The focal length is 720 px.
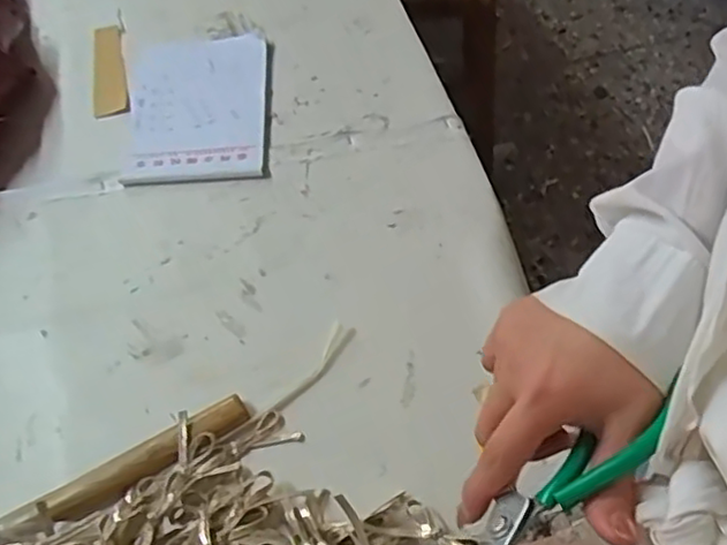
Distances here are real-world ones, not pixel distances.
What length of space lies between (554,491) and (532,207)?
1.40 meters

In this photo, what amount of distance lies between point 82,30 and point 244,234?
0.41 metres

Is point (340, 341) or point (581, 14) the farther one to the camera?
point (581, 14)

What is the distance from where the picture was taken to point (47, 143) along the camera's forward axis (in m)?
0.85

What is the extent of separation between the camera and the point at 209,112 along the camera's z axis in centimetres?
83.6

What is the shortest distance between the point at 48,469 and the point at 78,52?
563mm

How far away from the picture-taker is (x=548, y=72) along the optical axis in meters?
1.90

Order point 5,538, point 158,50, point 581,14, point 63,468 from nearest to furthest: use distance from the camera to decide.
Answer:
point 5,538, point 63,468, point 158,50, point 581,14

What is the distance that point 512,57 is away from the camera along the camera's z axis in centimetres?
191.8

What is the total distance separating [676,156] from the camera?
0.35 metres

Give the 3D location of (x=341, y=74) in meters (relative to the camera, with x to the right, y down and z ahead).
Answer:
(-0.023, -0.228, 0.860)

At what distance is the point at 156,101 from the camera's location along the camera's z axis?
2.824ft

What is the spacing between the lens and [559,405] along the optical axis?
31.9cm

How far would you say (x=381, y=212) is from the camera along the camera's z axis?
2.419 ft

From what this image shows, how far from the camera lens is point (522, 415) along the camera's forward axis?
1.062 ft

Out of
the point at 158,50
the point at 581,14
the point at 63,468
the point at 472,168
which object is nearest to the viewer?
the point at 63,468

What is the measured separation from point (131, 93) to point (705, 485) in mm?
771

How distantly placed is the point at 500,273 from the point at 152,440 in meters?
0.34

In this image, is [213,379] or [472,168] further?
[472,168]

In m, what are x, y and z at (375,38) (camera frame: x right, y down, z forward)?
(0.016, -0.282, 0.898)

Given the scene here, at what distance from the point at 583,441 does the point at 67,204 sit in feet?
2.04

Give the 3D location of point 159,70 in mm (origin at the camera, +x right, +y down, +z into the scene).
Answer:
(-236, -234, 891)

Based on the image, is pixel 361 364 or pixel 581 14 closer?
pixel 361 364
